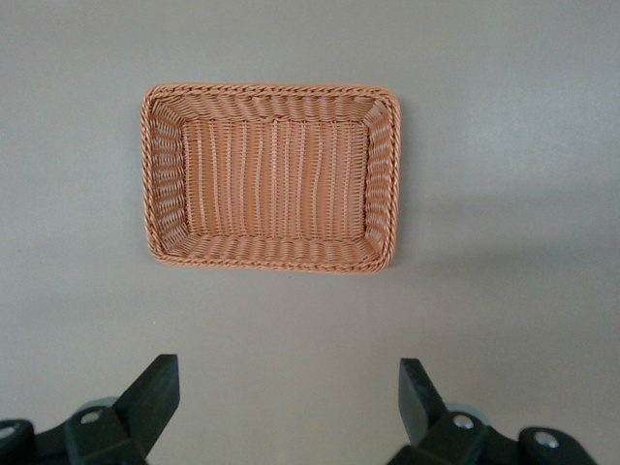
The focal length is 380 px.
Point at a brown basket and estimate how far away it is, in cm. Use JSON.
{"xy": [269, 176], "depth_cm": 55.6}
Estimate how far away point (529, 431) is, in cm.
10.0
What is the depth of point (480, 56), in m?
0.52
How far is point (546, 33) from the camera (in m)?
0.51
